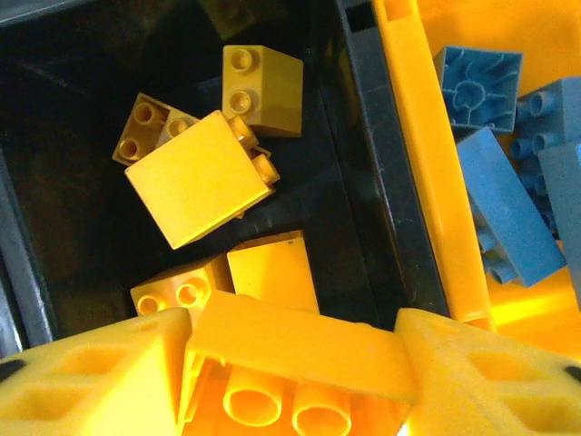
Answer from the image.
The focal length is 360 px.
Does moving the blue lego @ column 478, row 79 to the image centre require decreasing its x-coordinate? yes
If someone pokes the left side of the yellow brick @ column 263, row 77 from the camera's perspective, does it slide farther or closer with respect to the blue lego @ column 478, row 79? closer
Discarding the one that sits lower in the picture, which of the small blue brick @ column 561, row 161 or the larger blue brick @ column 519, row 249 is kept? the small blue brick
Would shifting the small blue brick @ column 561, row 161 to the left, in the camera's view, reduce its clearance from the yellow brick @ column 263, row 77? yes
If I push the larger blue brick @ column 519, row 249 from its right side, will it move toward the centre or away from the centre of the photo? toward the centre
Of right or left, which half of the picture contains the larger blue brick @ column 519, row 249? right
